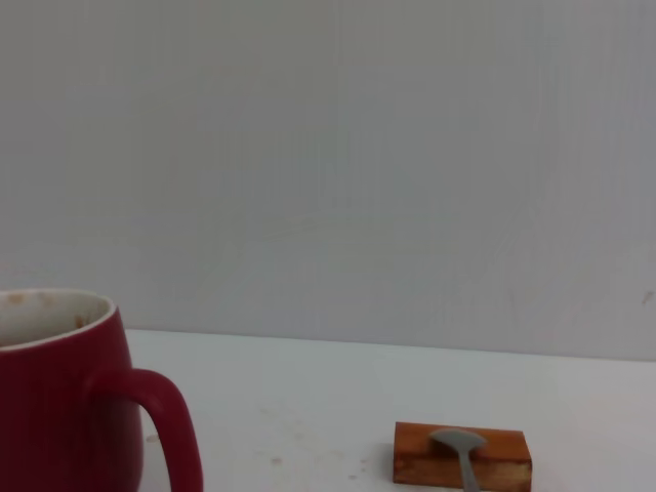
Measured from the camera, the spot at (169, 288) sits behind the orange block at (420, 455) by 198 millimetres.
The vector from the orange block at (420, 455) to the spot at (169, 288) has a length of 265 millimetres.
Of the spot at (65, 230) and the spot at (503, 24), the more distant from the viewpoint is the spot at (65, 230).
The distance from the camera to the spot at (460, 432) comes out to 288 millimetres.
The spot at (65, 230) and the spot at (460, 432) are 338 millimetres apart.
